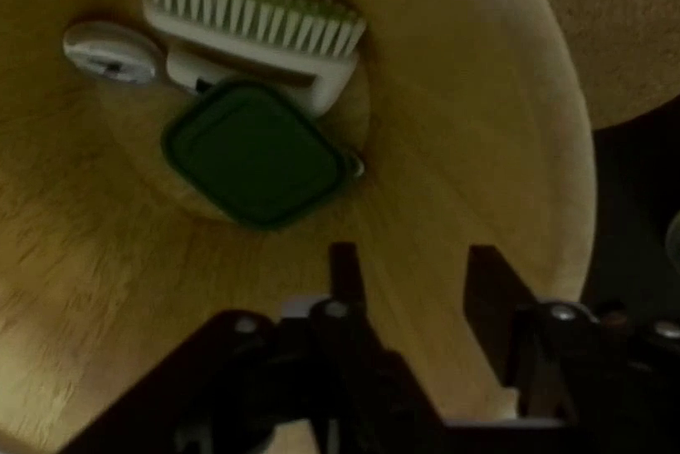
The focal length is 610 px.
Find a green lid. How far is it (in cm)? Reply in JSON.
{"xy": [258, 154], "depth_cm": 33.8}
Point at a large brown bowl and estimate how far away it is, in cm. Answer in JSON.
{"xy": [12, 314], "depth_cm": 31.2}
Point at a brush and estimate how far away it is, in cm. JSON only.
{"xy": [258, 12], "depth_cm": 28.3}
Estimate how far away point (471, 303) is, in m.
0.164
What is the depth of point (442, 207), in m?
0.276
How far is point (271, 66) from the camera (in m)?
0.311
